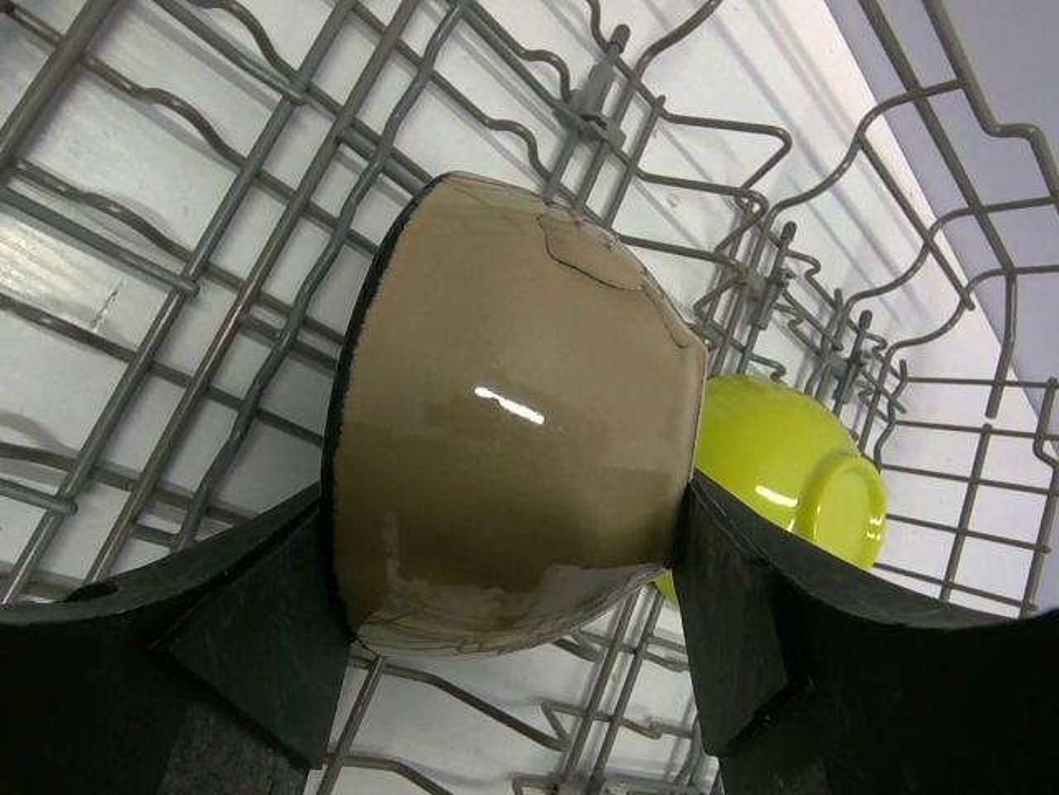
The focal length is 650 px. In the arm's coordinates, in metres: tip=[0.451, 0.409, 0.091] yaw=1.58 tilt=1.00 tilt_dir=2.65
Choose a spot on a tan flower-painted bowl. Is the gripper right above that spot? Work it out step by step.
Tan flower-painted bowl: pixel (513, 421)
Spot straight below the gripper: (519, 474)
Gap right in the image ~ -0.025 m
Gap up in the image ~ 0.016 m
Image right, in the arm's axes = (cos(yaw), sin(yaw)) = (cos(1.58), sin(1.58)) = (-0.009, 1.000)
Image up, in the arm's axes = (-sin(yaw), cos(yaw)) = (-1.000, -0.009)
Move = gap right * image right + gap up * image up = -0.025 * (-0.009, 1.000) + 0.016 * (-1.000, -0.009) = (-0.016, -0.025) m
New position = tip + move = (0.451, 0.409) + (-0.016, -0.025) = (0.435, 0.384) m
Distance to move = sqrt((-0.016)**2 + (-0.025)**2) = 0.030 m
Lined up (within 0.02 m)? 0.030 >= 0.02, so no
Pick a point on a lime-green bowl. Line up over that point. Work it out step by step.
Lime-green bowl: pixel (773, 448)
Spot straight below the gripper: (519, 474)
Gap right in the image ~ 0.134 m
Gap up in the image ~ -0.006 m, after correcting for the viewing angle (in raw pixels, the point is above the landing spot)
Image right, in the arm's axes = (cos(yaw), sin(yaw)) = (cos(1.58), sin(1.58)) = (-0.009, 1.000)
Image up, in the arm's axes = (-sin(yaw), cos(yaw)) = (-1.000, -0.009)
Move = gap right * image right + gap up * image up = 0.134 * (-0.009, 1.000) + (-0.006) * (-1.000, -0.009) = (0.005, 0.134) m
New position = tip + move = (0.451, 0.409) + (0.005, 0.134) = (0.456, 0.543) m
Distance to move = sqrt(0.005**2 + 0.134**2) = 0.134 m
Lined up already (within 0.02 m)? 0.134 >= 0.02, so no
